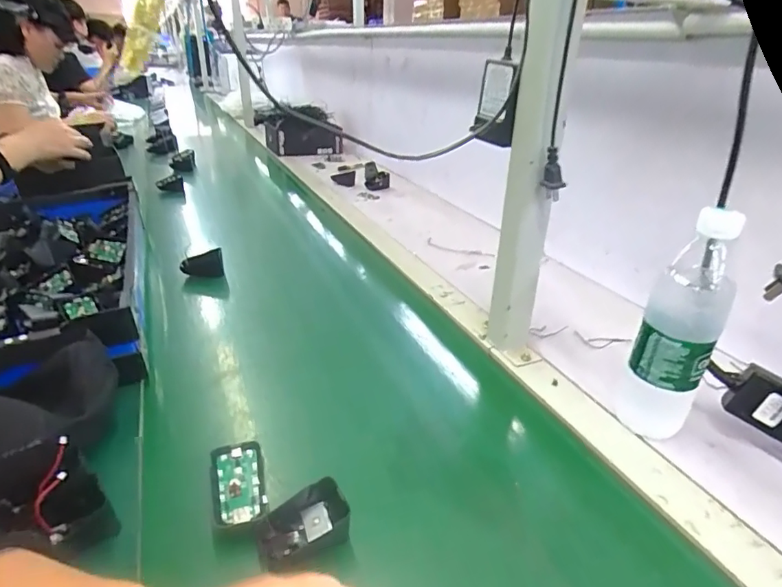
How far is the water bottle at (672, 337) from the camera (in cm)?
46.7
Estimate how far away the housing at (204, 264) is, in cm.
83.8
